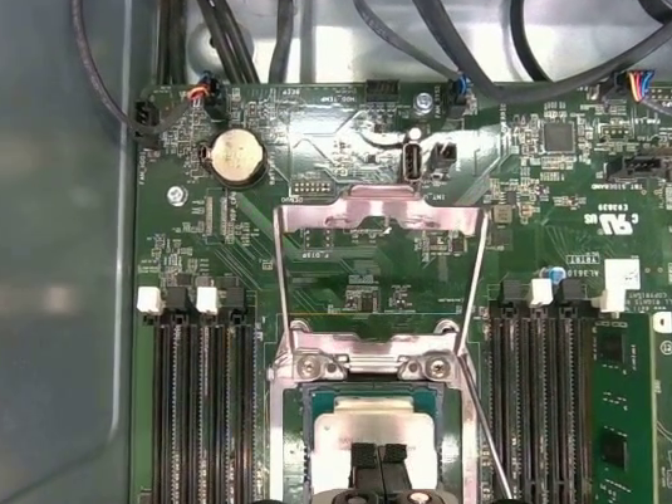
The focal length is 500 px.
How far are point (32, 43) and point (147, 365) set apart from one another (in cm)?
10.9

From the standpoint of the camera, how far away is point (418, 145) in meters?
0.18

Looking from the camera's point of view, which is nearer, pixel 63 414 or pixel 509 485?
pixel 63 414

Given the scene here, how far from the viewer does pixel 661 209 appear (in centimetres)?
18.5

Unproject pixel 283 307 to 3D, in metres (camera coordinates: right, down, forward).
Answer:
(-0.019, 0.020, 0.177)

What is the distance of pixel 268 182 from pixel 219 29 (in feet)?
0.23

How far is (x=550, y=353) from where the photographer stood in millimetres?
178

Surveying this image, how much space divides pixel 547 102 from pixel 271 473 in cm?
17.4

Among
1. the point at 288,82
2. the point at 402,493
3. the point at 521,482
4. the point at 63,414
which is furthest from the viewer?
the point at 288,82

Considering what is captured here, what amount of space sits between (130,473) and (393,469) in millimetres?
102

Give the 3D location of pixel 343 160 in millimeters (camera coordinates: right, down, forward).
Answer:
(3, -35, 192)

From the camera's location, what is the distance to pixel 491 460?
0.18 m

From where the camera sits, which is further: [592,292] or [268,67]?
[268,67]

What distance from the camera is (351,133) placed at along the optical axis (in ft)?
0.63

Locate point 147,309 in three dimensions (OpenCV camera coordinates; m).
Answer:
(-0.065, 0.020, 0.172)

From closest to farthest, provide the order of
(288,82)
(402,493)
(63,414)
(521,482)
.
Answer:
(402,493)
(63,414)
(521,482)
(288,82)

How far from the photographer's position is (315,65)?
0.21m

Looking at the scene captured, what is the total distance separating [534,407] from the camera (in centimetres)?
17.6

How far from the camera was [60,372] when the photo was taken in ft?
0.48

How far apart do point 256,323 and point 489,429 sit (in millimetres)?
94

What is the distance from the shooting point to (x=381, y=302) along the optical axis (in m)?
0.18

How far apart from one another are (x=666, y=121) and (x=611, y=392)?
0.11m

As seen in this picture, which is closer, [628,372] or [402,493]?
[402,493]
